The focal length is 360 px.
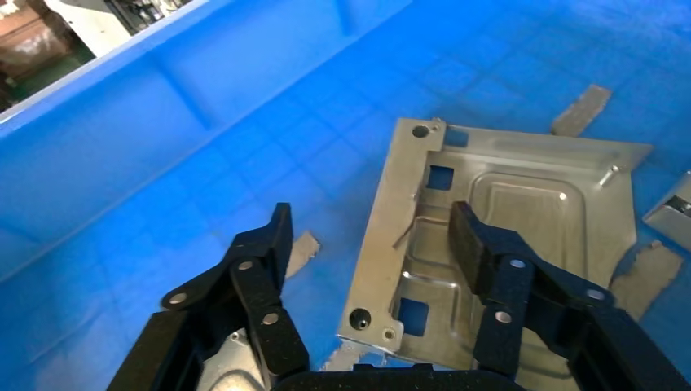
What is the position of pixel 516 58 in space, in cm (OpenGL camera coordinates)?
(12.3, 10.2, -25.4)

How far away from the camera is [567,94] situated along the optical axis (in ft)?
0.76

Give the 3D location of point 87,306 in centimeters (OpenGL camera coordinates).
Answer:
(-16.3, -6.7, -22.1)

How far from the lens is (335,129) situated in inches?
10.06

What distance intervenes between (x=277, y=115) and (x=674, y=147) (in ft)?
0.83

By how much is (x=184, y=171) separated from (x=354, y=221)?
0.456 ft

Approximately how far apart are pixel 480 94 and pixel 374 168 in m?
0.09

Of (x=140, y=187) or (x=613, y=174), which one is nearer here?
(x=613, y=174)

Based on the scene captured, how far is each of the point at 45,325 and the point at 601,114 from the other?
374 millimetres

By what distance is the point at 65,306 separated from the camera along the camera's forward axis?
0.738ft

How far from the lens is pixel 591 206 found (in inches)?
7.19

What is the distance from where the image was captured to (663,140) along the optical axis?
0.20 metres

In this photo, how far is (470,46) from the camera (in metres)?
0.27

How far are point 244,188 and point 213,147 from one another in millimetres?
52

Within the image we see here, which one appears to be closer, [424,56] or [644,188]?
[644,188]

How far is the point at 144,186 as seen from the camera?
26.4 centimetres

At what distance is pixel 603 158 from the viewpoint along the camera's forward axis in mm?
190

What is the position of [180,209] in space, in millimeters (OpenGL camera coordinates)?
(-115, -7, -245)

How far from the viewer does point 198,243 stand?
0.23 m

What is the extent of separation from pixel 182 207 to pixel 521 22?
0.29 m
